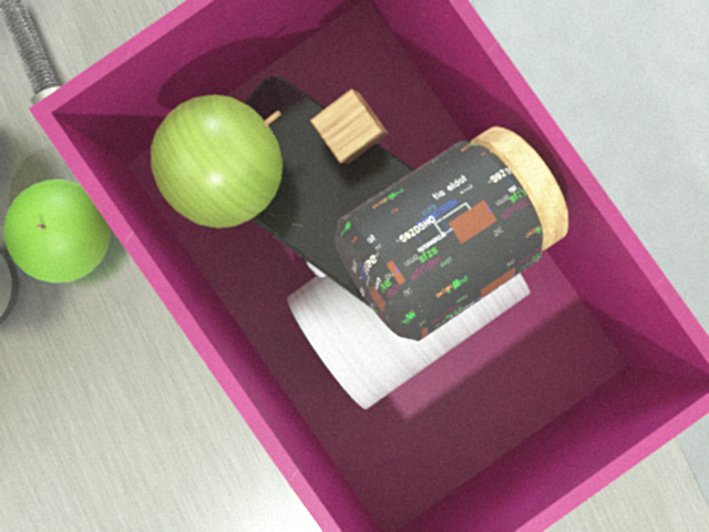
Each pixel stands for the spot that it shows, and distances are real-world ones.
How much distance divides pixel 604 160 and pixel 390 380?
108.8cm

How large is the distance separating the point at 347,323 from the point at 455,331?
61 millimetres

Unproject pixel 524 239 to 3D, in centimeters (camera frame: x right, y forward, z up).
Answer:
(7.9, 48.6, 1.2)

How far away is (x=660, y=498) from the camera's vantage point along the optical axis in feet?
2.147

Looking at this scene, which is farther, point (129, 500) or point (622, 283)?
point (129, 500)

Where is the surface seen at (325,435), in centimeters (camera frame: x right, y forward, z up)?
(-1.8, 65.3, -10.5)

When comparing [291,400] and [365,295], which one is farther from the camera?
[291,400]

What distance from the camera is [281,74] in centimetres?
66.4

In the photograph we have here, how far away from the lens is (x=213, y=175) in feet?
1.644

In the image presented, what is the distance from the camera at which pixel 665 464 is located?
2.151ft

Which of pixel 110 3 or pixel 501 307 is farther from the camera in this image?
pixel 110 3

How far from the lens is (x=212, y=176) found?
0.501m

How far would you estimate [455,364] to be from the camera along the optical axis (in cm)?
65.5

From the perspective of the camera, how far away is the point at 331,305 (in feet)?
1.859

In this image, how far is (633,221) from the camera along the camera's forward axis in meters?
1.575

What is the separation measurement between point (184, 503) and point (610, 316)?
28.5cm

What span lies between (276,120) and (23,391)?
0.800 feet
